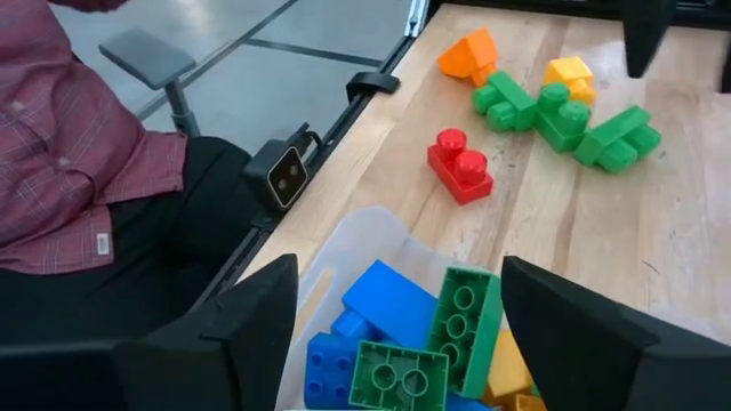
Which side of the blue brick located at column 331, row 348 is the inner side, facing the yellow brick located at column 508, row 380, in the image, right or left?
right
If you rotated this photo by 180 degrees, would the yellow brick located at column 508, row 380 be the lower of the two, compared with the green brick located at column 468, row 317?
no
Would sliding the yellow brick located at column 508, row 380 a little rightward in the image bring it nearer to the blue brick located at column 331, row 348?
no
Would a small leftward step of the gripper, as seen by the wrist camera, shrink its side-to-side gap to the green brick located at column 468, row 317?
no
